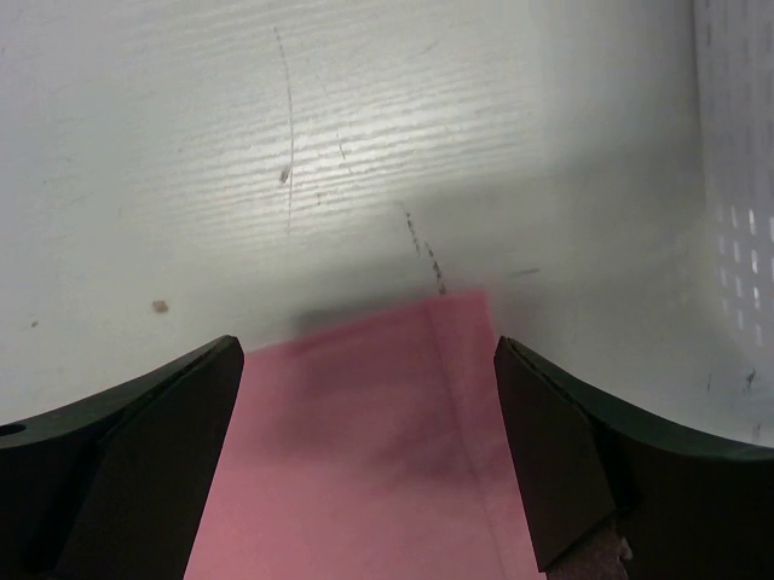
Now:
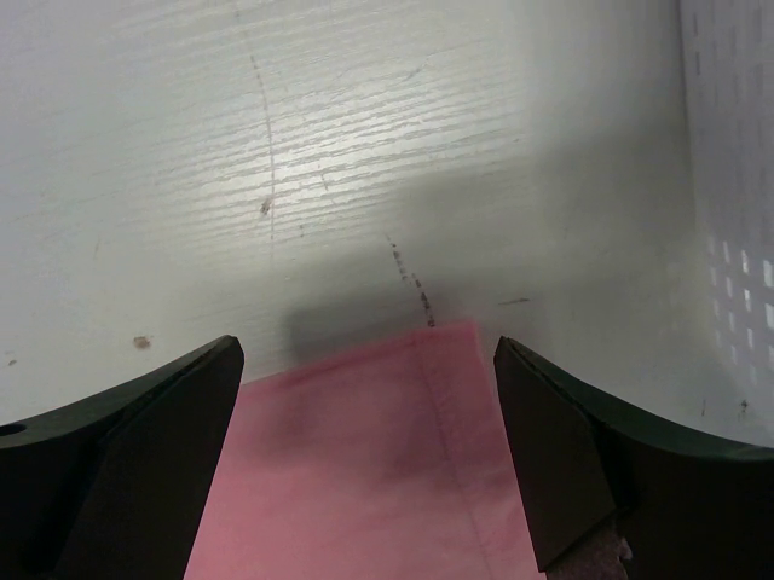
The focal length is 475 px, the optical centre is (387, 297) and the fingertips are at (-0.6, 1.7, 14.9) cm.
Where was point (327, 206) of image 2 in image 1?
[344, 174]
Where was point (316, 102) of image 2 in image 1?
[336, 72]
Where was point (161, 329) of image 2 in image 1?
[179, 293]
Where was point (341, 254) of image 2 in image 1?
[356, 222]
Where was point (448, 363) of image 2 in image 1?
[459, 330]
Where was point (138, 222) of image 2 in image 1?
[158, 189]
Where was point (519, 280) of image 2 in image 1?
[531, 253]
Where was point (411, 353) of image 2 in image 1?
[422, 320]
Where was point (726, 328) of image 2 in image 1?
[733, 294]
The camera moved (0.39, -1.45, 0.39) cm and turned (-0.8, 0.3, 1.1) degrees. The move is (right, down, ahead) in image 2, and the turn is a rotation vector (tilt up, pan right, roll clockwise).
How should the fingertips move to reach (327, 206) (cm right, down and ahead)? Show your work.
Match in image 1: (344, 174)
Lens distortion: small
Corrected for the turn = (344, 174) rotated by (0.8, -0.3, -1.1) degrees = (339, 168)
Parallax in y = 168 − 206 = -38 px
Pixels from centre = 168 − 297 = -129 px
Depth = (focal length × move down − pixels from centre × move ahead) ÷ parallax = (475 × (-1.45) − (-129) × 0.39) ÷ (-38) = (-688.75 − (-50.31)) ÷ (-38) = -638.44 ÷ (-38) = 16.8 cm
Right of the camera = (x − centre x) × depth ÷ focal length = (327 − 387) × 16.8 ÷ 475 = -2.1 cm
Down from the camera = (y − centre y) × depth ÷ focal length = (206 − 297) × 16.8 ÷ 475 = -3.2 cm
Offset = (right, down, depth) − fingertips = (-2.1, -3.2, 16.8) − (-0.6, 1.7, 14.9) = (-1.5, -4.9, 1.9) cm
Would the fingertips close on that exact spot? no
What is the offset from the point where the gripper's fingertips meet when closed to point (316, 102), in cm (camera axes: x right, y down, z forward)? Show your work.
Match in image 1: (336, 72)
Lens distortion: small
Corrected for the turn = (336, 72) rotated by (0.8, -0.3, -1.1) degrees = (329, 65)
Parallax in y = 65 − 102 = -37 px
Pixels from centre = 65 − 297 = -232 px
Depth = (focal length × move down − pixels from centre × move ahead) ÷ parallax = (475 × (-1.45) − (-232) × 0.39) ÷ (-37) = (-688.75 − (-90.48)) ÷ (-37) = -598.27 ÷ (-37) = 16.2 cm
Right of the camera = (x − centre x) × depth ÷ focal length = (316 − 387) × 16.2 ÷ 475 = -2.4 cm
Down from the camera = (y − centre y) × depth ÷ focal length = (102 − 297) × 16.2 ÷ 475 = -6.7 cm
Offset = (right, down, depth) − fingertips = (-2.4, -6.7, 16.2) − (-0.6, 1.7, 14.9) = (-1.8, -8.4, 1.3) cm
Would the fingertips close on that exact spot? no
